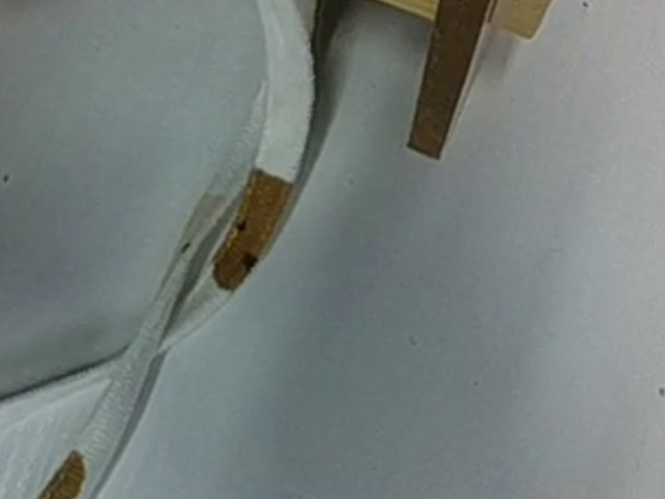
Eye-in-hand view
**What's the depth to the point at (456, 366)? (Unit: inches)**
Roughly 7.4 inches.

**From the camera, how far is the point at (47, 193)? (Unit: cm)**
Estimated at 20.0 centimeters.

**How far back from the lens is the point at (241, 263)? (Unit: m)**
About 0.188 meters.

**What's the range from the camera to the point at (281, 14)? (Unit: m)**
The depth is 0.146 meters.

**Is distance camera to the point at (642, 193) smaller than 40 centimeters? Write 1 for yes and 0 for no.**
1

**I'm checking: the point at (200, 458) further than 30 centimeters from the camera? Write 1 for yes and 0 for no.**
0

